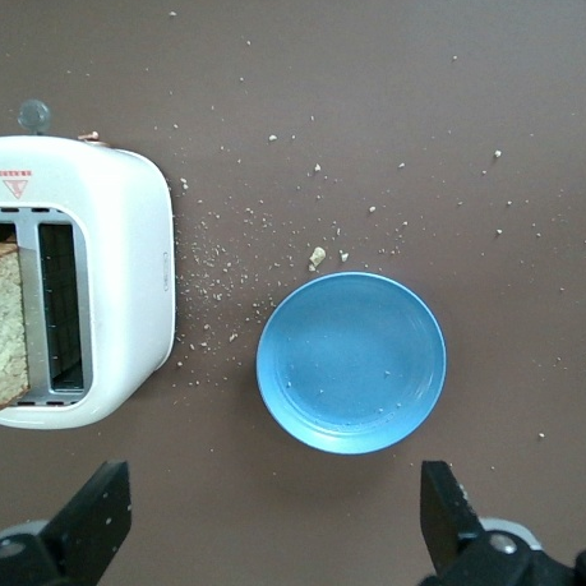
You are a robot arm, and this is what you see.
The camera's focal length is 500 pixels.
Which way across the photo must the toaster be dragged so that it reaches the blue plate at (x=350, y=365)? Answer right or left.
right

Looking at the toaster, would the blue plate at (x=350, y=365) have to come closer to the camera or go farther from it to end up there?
closer

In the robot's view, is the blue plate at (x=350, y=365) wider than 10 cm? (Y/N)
Y

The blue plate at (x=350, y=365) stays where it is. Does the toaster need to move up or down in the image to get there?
down

